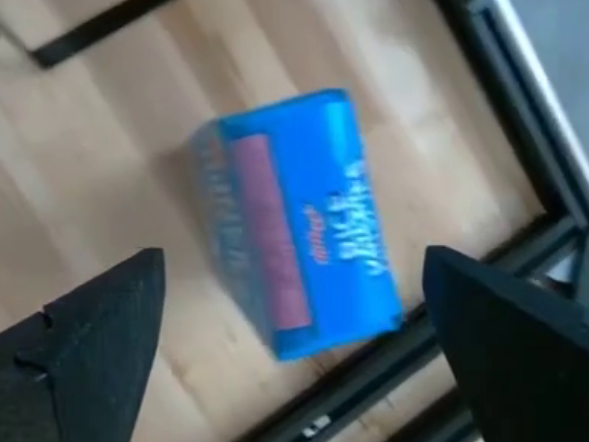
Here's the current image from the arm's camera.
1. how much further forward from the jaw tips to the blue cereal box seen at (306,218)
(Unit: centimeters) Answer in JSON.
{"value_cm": 2.6}
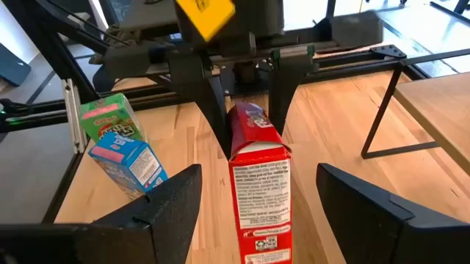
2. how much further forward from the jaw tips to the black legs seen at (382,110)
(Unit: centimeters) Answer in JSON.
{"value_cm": 22.5}
